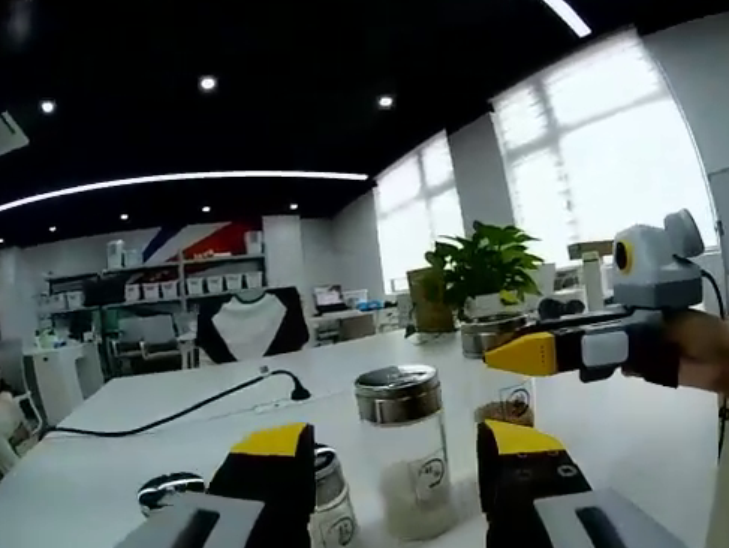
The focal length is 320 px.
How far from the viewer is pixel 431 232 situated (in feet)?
11.840

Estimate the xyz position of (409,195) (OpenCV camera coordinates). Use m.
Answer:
(0.563, -1.013, 3.929)

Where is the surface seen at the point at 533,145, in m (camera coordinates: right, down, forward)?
(1.437, -1.140, 2.290)

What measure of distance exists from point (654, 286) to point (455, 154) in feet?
10.850

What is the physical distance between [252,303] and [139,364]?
3.586 meters

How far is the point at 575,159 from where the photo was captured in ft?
6.420

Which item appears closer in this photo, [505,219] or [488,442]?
[488,442]

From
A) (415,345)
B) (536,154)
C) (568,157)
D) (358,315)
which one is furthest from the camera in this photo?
(358,315)

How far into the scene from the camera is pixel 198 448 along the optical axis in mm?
334

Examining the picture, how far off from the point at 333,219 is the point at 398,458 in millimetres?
5897

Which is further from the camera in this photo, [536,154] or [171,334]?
[171,334]

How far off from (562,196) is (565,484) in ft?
8.713

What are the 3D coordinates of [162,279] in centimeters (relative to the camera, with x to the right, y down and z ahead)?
(-331.4, 4.9, 437.4)

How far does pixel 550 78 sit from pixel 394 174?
8.253 ft

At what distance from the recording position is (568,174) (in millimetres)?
2041

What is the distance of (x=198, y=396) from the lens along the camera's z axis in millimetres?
594

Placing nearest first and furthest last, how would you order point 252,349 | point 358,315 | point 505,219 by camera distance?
point 252,349, point 505,219, point 358,315

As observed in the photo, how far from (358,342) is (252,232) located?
174.17 inches

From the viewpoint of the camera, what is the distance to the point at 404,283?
4167 millimetres

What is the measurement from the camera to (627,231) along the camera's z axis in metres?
0.174

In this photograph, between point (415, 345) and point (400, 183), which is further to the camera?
point (400, 183)

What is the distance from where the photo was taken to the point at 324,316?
3.195 metres

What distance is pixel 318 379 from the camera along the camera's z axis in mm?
683
